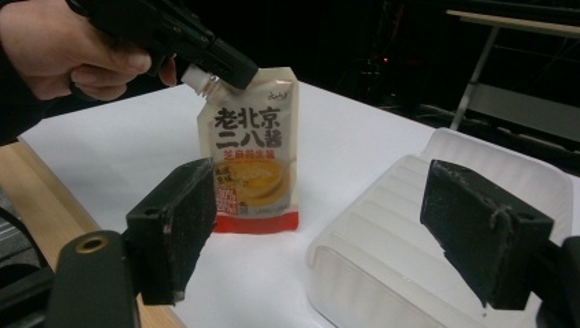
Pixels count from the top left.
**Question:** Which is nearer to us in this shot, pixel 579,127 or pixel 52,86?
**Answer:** Pixel 52,86 is nearer.

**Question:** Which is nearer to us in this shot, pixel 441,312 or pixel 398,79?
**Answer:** Pixel 441,312 is nearer.

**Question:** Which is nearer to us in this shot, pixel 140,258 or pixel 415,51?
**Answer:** Pixel 140,258 is nearer.

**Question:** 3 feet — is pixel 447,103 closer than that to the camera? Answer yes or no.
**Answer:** No

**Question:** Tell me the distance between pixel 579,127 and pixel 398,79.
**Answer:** About 3.2 feet.

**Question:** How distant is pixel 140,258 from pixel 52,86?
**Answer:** Around 0.8 feet, point to point.

